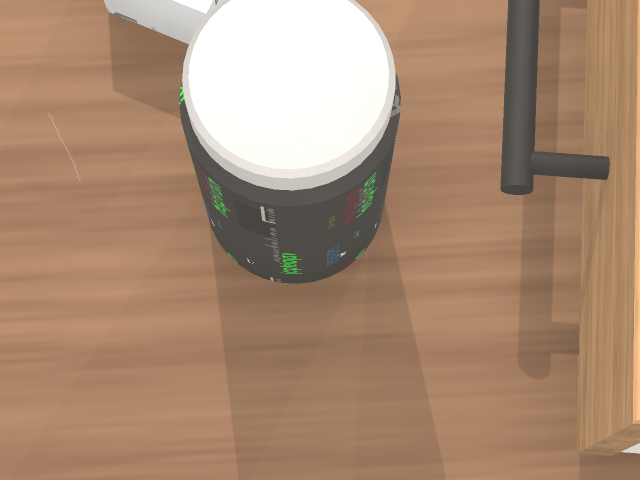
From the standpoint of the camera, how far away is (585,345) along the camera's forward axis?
0.45 metres

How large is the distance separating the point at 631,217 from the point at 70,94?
0.726 ft

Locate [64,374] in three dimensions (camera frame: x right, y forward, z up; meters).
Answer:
(-0.092, 0.464, -0.048)

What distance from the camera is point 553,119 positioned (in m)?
0.49

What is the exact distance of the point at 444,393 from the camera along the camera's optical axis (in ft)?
1.52

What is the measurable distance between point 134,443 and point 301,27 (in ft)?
0.56

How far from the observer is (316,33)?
0.37 m

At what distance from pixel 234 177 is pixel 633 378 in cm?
12.9

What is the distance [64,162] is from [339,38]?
160mm

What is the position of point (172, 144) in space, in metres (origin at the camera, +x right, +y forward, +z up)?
(-0.056, 0.487, 0.036)

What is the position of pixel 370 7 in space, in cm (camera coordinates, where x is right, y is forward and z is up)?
(2.0, 50.3, 9.1)

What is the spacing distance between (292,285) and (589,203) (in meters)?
0.11

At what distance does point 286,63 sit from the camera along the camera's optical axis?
364 mm

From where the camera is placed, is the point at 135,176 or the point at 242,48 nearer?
the point at 242,48

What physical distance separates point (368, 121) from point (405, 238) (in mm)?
124

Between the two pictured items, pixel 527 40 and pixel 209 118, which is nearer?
pixel 209 118

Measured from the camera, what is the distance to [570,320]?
47.0 cm

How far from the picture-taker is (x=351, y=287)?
47.3 cm

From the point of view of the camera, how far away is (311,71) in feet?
1.19

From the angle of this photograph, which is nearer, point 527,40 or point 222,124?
point 222,124

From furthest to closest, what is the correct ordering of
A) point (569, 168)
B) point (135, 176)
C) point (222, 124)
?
1. point (135, 176)
2. point (569, 168)
3. point (222, 124)

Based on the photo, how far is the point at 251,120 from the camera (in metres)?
0.36

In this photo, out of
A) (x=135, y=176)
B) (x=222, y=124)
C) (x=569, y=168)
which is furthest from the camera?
(x=135, y=176)
